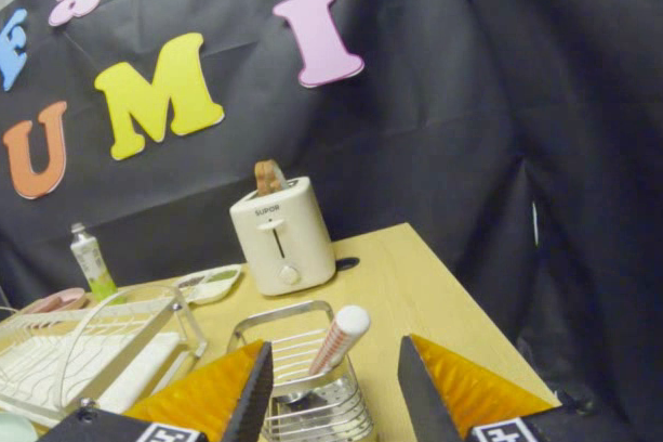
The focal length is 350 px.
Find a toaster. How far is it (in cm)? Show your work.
Location: (282, 235)
Edges: (243, 253), (325, 224)
Size in the image = √((325 − 243)² + (253 − 224)²) = 87 px
Physical size ≈ 12.8 cm
Depth = focal length × physical size ÷ size in the image = 350 × 12.8 ÷ 87 = 51.5 cm
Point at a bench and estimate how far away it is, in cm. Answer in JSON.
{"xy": [392, 284], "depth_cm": 42.3}
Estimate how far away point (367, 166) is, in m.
0.811
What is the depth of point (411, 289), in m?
0.390
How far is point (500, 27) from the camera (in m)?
0.632
